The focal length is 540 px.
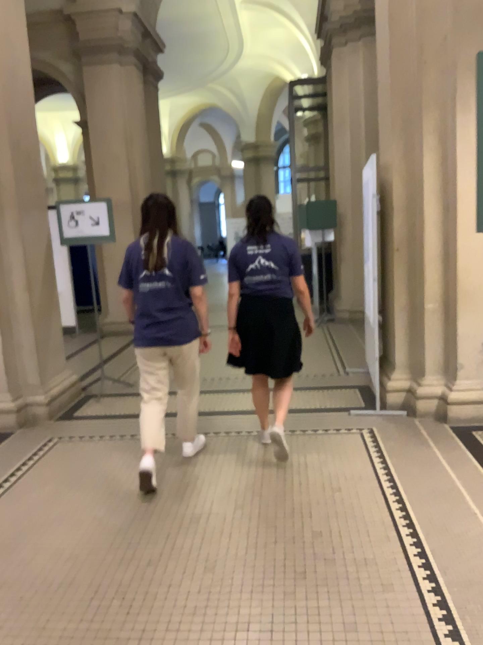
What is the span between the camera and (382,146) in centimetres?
421

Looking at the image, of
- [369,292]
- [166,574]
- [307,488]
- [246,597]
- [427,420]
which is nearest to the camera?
[246,597]

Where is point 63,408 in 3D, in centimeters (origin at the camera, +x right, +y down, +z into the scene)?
(-152, 79, 464)

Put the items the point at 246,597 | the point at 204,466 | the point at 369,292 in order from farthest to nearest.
the point at 369,292
the point at 204,466
the point at 246,597

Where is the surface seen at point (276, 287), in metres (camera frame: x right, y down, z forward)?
(0.23, -0.18, 3.38)

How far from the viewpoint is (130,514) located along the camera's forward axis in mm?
2889

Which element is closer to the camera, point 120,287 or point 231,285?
point 120,287

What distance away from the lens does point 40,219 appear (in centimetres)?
457

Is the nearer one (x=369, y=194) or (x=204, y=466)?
(x=204, y=466)

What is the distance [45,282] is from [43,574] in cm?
283

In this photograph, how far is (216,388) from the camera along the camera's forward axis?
16.3 feet

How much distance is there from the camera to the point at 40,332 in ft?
15.4

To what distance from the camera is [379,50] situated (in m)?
4.06

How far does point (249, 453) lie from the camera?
362cm

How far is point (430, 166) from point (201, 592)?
3093 millimetres

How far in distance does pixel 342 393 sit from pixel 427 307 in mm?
1096

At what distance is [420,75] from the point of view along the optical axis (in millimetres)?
3783

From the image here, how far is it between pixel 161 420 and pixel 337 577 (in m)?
1.36

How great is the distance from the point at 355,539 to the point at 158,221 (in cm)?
197

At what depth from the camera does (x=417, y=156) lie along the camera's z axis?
389 cm

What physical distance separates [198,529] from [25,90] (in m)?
3.72

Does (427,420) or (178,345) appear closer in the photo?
(178,345)

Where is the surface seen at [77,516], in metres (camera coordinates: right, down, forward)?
(-0.87, 1.08, 2.90)
